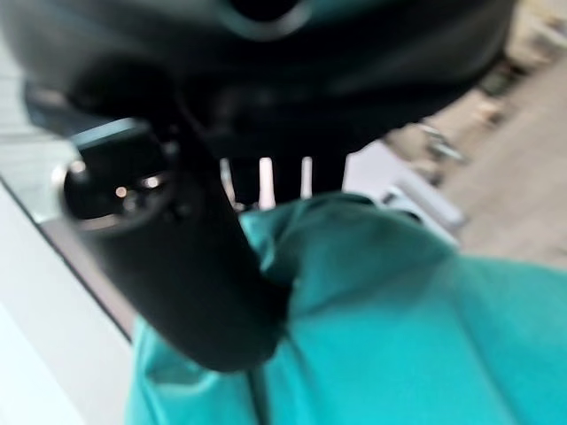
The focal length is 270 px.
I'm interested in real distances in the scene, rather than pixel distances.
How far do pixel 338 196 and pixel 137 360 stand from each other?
0.09 m

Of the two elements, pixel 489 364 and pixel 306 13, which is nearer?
pixel 306 13

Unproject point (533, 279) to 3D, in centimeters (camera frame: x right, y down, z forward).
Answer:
(8.1, 1.9, 8.6)

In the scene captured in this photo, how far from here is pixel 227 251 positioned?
62 millimetres

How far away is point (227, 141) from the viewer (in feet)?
0.21

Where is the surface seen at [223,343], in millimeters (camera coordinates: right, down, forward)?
(-15, 32, 70)

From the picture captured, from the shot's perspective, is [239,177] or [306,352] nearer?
[306,352]

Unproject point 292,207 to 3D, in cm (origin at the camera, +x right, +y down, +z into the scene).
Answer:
(0.4, -0.5, 10.0)

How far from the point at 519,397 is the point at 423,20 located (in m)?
0.09

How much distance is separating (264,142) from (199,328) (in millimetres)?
49

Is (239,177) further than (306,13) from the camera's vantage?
Yes

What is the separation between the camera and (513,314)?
0.08 metres

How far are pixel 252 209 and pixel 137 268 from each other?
83 mm

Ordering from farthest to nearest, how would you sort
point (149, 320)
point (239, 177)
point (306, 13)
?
1. point (239, 177)
2. point (149, 320)
3. point (306, 13)

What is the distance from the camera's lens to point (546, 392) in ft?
0.23

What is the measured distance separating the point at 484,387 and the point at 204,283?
0.264 feet

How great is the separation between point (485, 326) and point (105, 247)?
101 mm

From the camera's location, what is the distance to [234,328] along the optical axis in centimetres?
6.9

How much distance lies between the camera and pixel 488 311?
0.266 feet

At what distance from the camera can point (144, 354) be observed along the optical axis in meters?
0.08

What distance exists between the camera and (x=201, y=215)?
5.4 centimetres

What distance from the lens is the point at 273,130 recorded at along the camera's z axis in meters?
0.06

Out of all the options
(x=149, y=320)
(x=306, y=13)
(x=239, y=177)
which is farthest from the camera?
(x=239, y=177)
